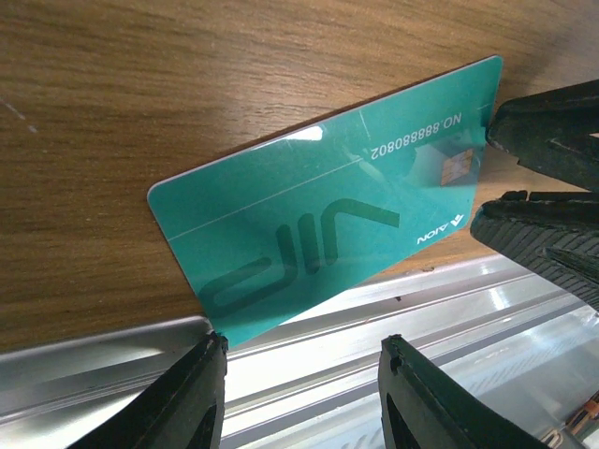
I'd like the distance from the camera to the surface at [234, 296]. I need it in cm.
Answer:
8.8 cm
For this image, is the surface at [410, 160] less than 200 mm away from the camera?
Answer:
yes
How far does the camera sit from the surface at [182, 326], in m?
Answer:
0.087 m
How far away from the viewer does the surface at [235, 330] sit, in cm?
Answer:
9.6 cm
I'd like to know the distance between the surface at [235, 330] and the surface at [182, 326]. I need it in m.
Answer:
0.014 m
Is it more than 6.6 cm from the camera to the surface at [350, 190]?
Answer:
yes
